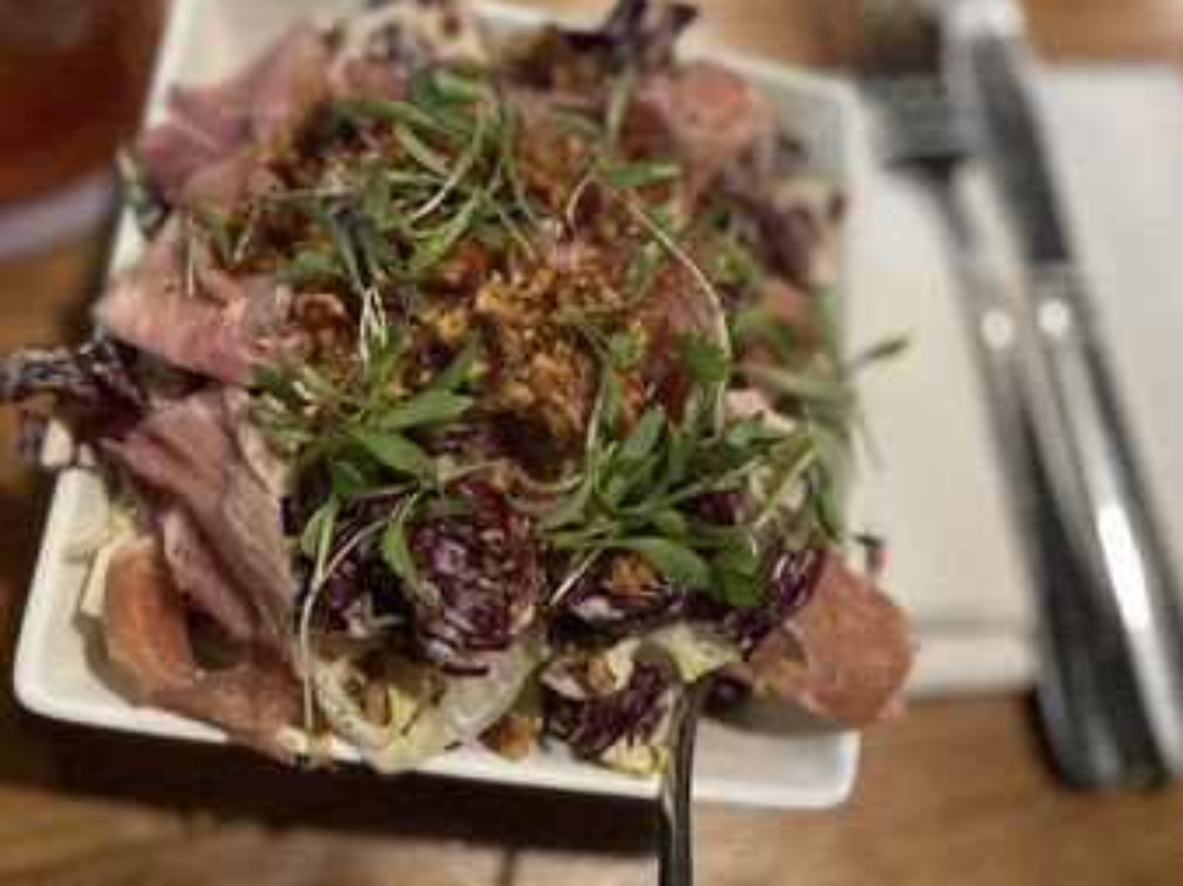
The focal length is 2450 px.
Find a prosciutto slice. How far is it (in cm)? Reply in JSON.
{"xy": [218, 513], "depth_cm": 40.8}
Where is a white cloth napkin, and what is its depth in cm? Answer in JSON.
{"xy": [1160, 376], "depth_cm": 53.7}
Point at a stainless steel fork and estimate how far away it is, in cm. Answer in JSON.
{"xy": [1013, 386], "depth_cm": 51.7}
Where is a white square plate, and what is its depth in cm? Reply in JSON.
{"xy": [78, 499], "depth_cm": 42.4}
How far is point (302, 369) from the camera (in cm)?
40.1
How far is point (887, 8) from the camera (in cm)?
55.6
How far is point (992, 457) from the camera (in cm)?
50.9
